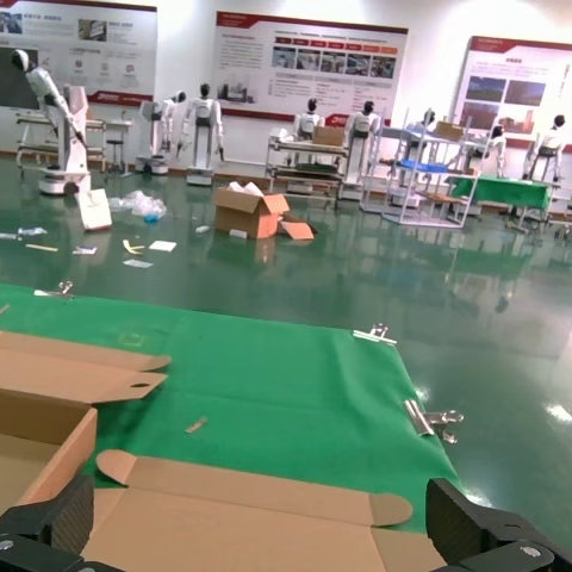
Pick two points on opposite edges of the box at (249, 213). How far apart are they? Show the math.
Actual size ≈ 62.7 cm
Edges: (215, 210), (279, 217)
Size in pixels = √((279 − 215)² + (217 − 210)²) = 64 px
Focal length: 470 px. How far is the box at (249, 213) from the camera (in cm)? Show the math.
Distance from the camera = focal length × actual size ÷ size in pixels = 470 × 62.7 ÷ 64 = 460.5 cm
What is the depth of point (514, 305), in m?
3.42
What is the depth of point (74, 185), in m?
5.29
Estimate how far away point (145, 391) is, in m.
0.53
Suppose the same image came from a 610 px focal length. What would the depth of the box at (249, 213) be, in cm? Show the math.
Distance from the camera = focal length × actual size ÷ size in pixels = 610 × 62.7 ÷ 64 = 597.6 cm
